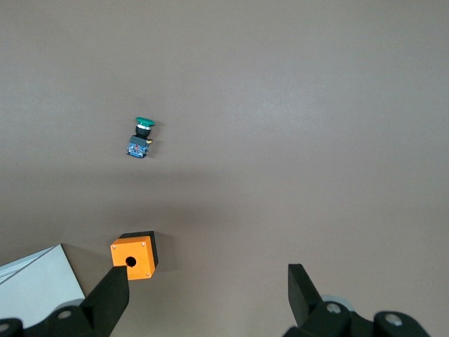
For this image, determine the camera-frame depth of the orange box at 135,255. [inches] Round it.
I'd estimate 21in.
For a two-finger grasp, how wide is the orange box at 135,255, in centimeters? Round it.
About 8cm.
